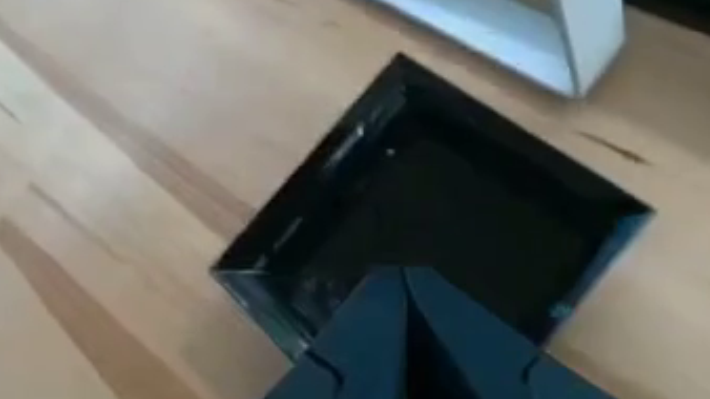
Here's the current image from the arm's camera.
- pixel of the square plate: <442, 225>
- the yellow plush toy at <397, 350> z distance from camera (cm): no yellow plush toy visible
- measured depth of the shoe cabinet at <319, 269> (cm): can't see any shoe cabinet
- the spot at <389, 34> distance to camera (cm): 17
- the spot at <150, 66> depth (from camera) (cm): 20
